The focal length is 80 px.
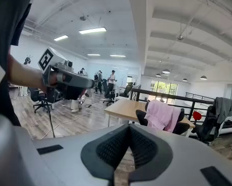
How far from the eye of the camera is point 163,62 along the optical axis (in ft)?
17.451

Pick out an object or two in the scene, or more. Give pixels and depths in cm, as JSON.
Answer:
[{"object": "pink garment", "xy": [164, 115], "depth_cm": 41.9}]

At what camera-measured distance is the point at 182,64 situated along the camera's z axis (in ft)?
14.794

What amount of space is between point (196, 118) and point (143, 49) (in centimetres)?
228.9

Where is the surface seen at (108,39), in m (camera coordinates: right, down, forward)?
(-0.616, -3.584, 4.555)

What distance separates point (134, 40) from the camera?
409.7 centimetres

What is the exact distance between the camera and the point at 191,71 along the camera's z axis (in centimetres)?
471.8

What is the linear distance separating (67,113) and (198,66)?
28.901ft

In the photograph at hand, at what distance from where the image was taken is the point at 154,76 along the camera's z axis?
6.100 meters

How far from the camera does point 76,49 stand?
216.38 inches

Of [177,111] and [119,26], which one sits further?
[119,26]

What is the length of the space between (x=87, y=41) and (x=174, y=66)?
7.592 meters

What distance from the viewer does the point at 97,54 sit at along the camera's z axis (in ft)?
19.161

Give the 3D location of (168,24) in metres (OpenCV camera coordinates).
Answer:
(2.041, -2.825, 1.945)

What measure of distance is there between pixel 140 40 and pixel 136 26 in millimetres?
487

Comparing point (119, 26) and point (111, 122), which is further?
point (119, 26)

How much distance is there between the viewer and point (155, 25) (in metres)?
2.365

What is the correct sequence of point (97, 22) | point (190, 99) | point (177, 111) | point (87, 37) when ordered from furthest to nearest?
point (87, 37), point (97, 22), point (190, 99), point (177, 111)
